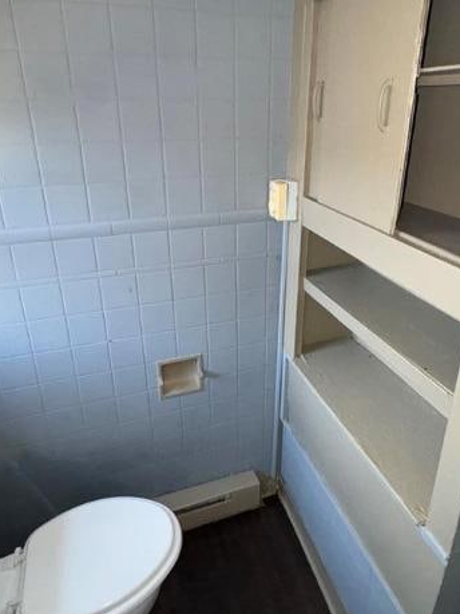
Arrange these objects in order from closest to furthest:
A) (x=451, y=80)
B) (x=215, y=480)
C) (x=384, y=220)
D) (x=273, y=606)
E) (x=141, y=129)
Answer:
(x=451, y=80)
(x=384, y=220)
(x=141, y=129)
(x=273, y=606)
(x=215, y=480)

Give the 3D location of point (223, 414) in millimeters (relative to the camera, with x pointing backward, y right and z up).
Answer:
(-1672, -21, -415)

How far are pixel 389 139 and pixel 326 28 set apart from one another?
41 cm

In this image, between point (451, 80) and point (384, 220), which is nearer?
point (451, 80)

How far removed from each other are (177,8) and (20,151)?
572mm

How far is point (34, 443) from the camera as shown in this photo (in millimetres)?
1449

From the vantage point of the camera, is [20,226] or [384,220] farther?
[20,226]

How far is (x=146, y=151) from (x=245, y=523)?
1540 millimetres

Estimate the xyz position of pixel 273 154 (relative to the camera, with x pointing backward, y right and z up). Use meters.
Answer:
(-1.26, 0.14, 0.50)

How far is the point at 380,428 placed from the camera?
1200 millimetres

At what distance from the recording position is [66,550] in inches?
49.9

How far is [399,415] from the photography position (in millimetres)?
1247

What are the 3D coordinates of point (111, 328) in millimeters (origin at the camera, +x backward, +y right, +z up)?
(-1364, -390, -61)

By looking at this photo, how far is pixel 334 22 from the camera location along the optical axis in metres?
0.96

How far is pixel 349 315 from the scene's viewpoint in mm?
1170

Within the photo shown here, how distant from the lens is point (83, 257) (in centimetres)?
124

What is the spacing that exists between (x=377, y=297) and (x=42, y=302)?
1048 mm

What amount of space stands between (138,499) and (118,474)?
286mm

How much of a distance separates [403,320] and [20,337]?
1.15 metres

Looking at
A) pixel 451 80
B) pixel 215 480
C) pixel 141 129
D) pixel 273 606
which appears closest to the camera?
pixel 451 80

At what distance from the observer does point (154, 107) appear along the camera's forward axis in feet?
3.63

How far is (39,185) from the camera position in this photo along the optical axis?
111 centimetres

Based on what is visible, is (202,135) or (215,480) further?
(215,480)
